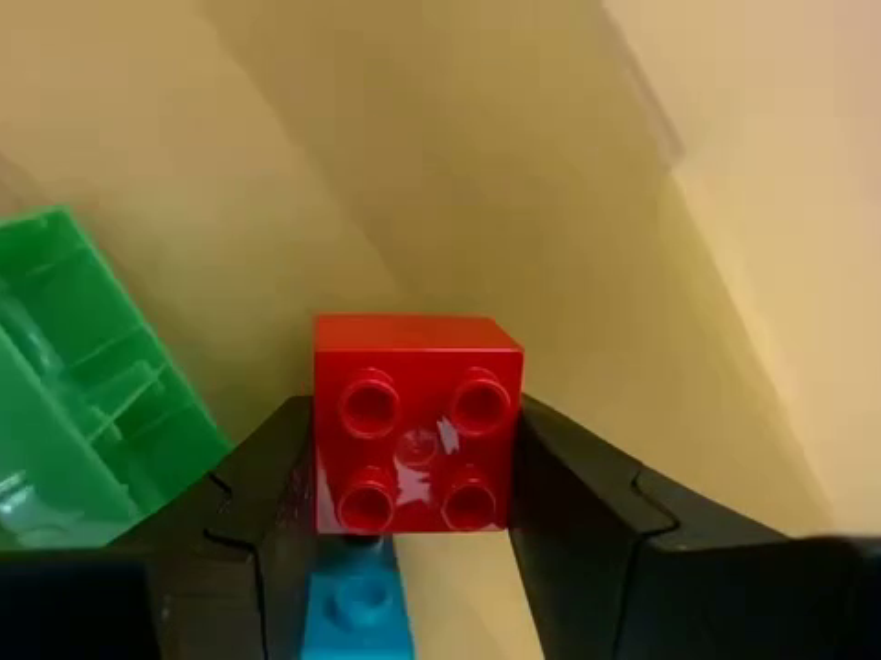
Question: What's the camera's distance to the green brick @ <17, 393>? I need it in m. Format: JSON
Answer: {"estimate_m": 0.077}

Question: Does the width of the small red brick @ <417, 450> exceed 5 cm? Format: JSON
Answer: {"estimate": false}

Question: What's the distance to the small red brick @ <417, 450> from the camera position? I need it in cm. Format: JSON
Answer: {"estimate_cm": 9.4}

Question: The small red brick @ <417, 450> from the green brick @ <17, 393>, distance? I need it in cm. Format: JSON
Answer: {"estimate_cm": 5.7}

